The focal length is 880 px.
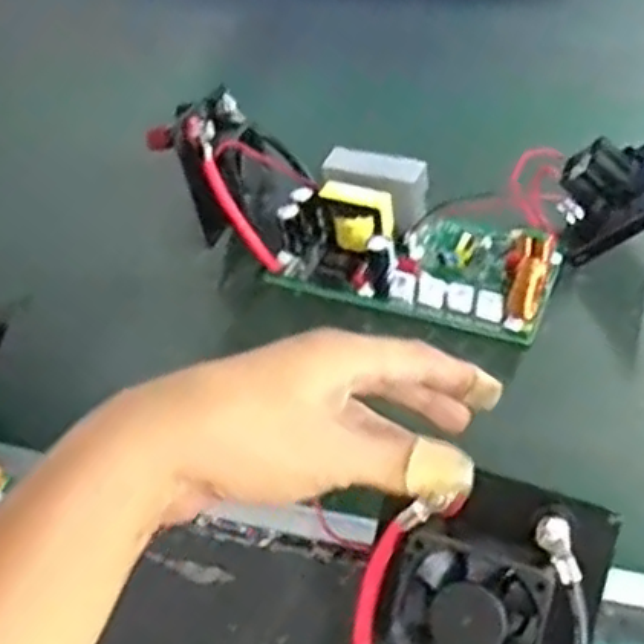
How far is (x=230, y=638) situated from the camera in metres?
0.440

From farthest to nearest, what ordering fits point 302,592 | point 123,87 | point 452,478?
point 123,87 → point 302,592 → point 452,478

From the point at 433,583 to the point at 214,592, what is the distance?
134 mm

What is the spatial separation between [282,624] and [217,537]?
0.062 meters

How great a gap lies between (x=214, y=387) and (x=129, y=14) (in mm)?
881

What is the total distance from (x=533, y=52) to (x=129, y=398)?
2.317 feet

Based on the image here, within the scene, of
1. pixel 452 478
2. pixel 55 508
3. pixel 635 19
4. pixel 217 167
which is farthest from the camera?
pixel 635 19

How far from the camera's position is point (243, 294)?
624mm

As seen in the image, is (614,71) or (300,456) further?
(614,71)

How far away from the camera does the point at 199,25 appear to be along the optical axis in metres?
0.936

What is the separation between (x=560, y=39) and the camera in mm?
886

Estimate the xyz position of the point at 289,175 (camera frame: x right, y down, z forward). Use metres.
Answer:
(-0.024, -0.112, 0.671)

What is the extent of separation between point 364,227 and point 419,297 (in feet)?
0.197

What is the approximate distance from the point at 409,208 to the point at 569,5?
1.417 feet

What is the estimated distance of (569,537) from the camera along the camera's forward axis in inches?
14.18

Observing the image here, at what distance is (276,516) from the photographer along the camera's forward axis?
0.487m

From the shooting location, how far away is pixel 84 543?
0.301m

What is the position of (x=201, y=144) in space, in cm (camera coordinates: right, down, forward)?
(-7.8, -11.6, 57.9)

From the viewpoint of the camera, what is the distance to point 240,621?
0.446 m

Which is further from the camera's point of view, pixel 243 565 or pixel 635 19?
pixel 635 19

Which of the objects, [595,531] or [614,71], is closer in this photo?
[595,531]

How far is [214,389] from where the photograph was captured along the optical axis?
0.315m

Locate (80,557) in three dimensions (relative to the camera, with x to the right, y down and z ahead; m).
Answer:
(-0.076, 0.074, 0.300)
